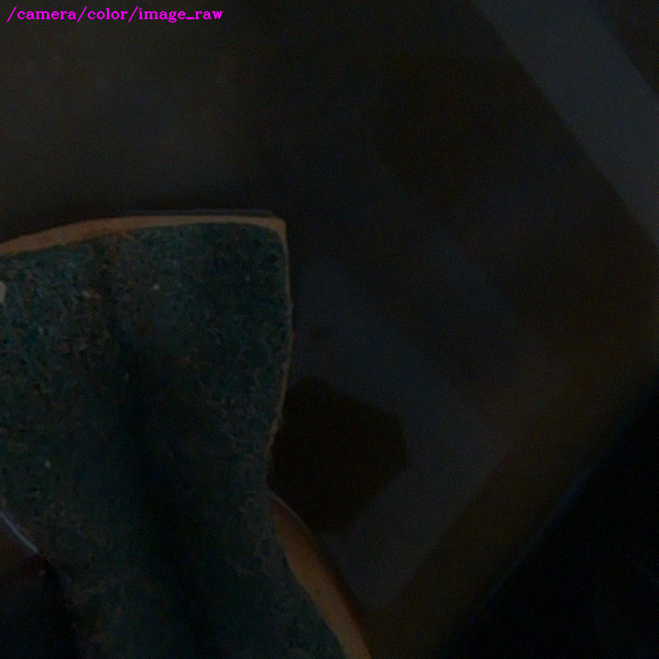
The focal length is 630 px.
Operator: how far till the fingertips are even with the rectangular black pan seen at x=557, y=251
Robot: Approx. 2.4 inches.
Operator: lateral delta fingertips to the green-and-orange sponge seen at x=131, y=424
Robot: It's 1.1 inches to the left.
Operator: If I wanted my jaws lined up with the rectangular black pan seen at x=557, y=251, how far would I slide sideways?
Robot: That's 1.8 inches to the right.
